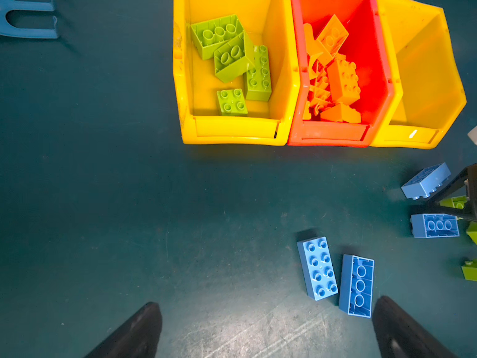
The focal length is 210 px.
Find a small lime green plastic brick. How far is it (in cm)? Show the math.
Position in the image: (231, 102)
Edge pixels: (218, 105), (244, 101)
Size in pixels = sqrt((244 - 218)^2 + (105 - 101)^2) = 26 px
Real size ≈ 3.2 cm
Distance = focal length * real size / size in pixels = 210 * 3.2 / 26 = 25.8 cm
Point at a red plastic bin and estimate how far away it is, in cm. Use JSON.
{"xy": [319, 1], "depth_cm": 26.1}
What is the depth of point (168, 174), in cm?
24.1
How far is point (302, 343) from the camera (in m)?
0.246
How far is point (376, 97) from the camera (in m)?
0.255
